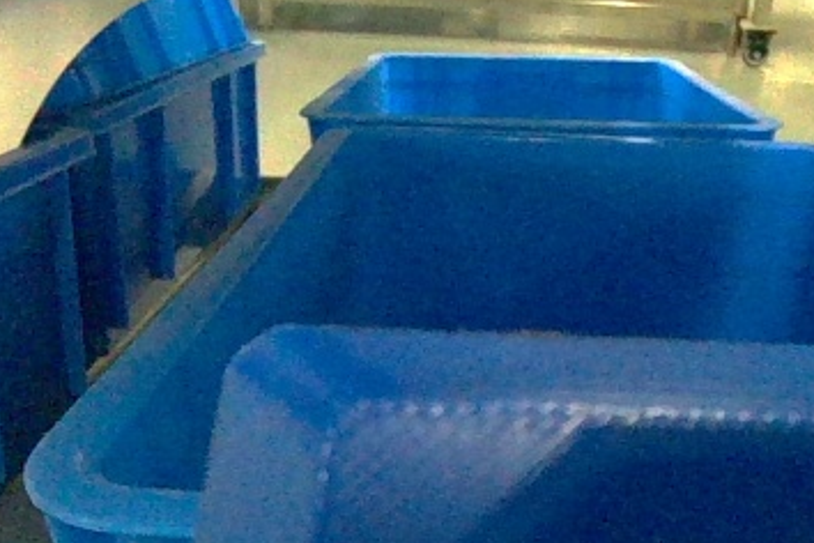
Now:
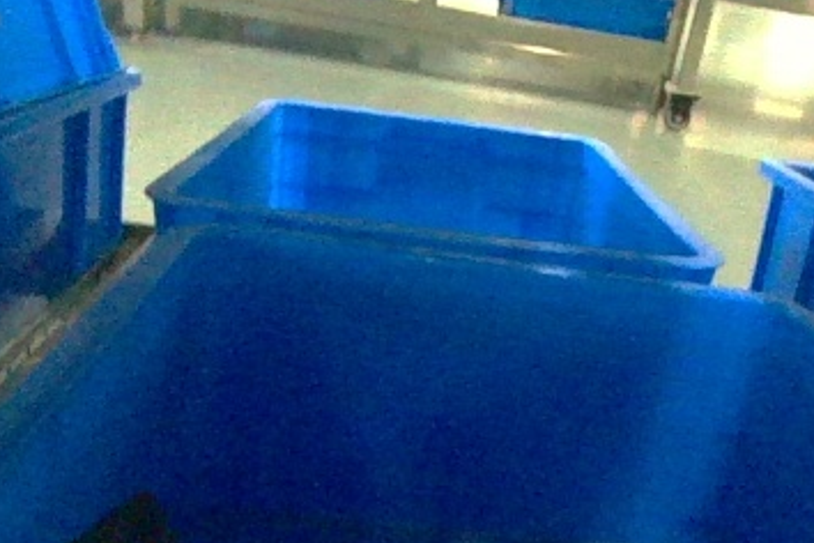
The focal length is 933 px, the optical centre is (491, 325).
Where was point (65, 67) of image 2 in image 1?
[210, 39]
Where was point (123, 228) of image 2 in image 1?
[261, 182]
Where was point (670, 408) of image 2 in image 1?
[746, 246]
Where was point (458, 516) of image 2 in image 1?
hidden
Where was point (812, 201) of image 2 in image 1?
out of view
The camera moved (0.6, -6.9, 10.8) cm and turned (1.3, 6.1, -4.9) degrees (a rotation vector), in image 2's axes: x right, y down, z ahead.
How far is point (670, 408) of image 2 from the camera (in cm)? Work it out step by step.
Same point in image 1: (746, 246)
Lens distortion: small
With the camera's turn undone = (746, 246) rotated by (-1.3, -6.1, 4.9) degrees = (646, 286)
Parallax in y = 286 - 408 = -122 px
Pixels from centre = 286 - 325 = -39 px
Depth = (focal length * move down - pixels from centre * move ahead) / parallax = (933 * (-6.9) - (-39) * 10.8) / (-122) = (-6437.7 - (-421.2)) / (-122) = -6016.5 / (-122) = 49.3 cm
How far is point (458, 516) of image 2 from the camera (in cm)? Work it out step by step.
Same point in image 1: hidden, so can't triangulate
Estimated depth: about 50.7 cm
